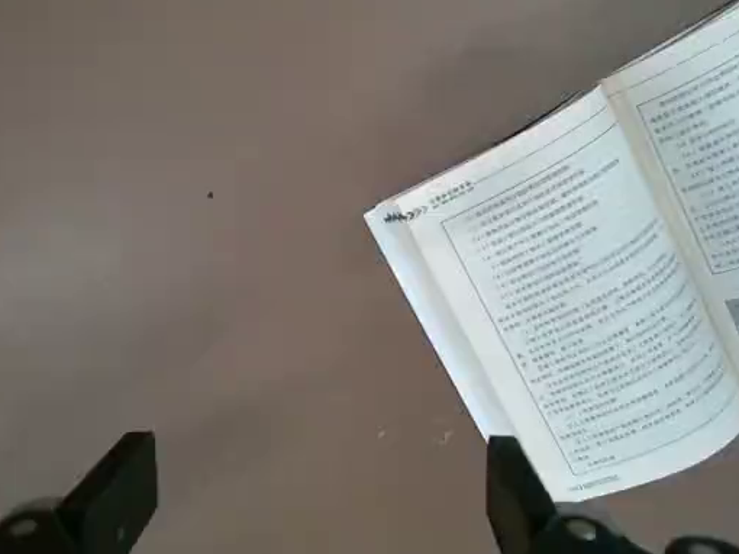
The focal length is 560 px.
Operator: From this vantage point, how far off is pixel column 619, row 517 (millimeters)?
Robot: 412
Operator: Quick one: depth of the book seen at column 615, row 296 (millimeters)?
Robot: 335
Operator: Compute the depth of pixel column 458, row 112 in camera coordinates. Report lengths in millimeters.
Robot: 344
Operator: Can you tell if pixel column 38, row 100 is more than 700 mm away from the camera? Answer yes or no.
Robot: no
